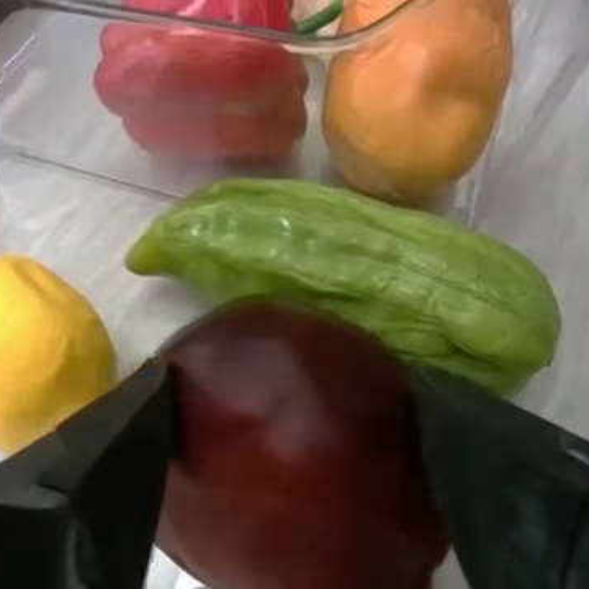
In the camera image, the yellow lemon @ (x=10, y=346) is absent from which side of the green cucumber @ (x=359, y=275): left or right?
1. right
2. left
1
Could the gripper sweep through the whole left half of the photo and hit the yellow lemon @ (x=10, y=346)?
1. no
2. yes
2
